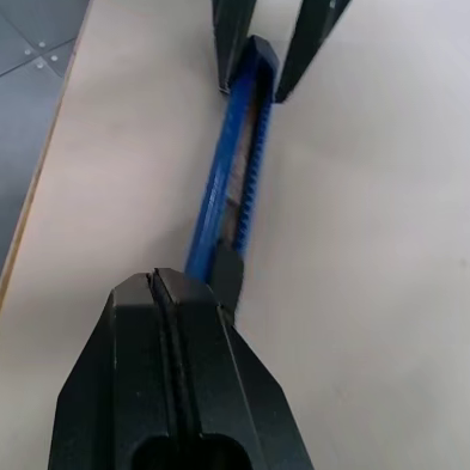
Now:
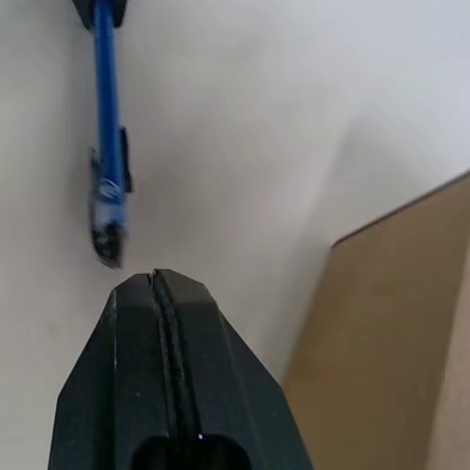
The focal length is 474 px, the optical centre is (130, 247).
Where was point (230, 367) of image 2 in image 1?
on the gripper
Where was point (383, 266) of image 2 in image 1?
out of view
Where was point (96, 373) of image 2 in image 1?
on the gripper
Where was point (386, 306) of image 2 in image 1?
out of view
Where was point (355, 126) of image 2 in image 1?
out of view
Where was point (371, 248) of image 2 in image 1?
out of view
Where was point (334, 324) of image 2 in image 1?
out of view
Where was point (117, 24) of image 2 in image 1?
moved
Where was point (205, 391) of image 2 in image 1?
on the gripper
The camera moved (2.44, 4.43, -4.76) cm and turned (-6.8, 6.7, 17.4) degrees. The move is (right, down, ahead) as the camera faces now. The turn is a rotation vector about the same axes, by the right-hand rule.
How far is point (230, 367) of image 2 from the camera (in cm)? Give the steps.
Match in image 1: it moves with the camera, so can't triangulate
Estimated depth ≈ 6.5 cm
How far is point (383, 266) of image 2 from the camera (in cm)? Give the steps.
Match in image 1: out of view, so can't triangulate
Estimated depth ≈ 13.3 cm
